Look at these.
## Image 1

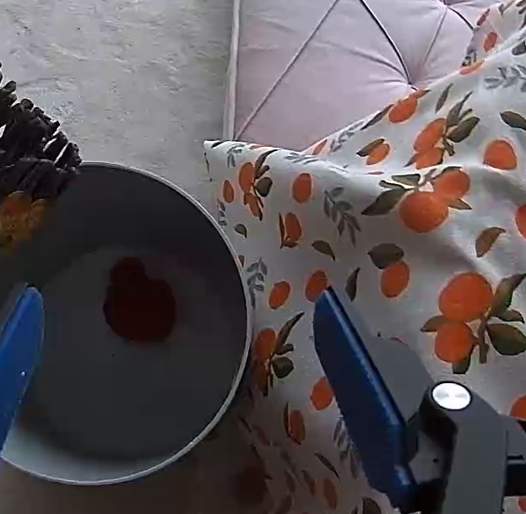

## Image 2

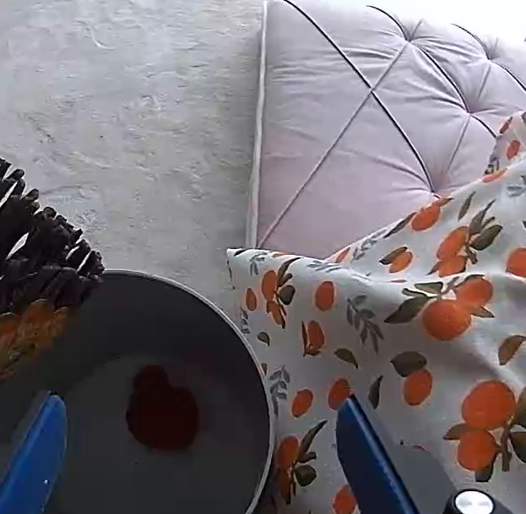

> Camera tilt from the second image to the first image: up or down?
down
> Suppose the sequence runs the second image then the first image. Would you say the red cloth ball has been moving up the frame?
yes
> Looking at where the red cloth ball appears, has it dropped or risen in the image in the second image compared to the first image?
dropped
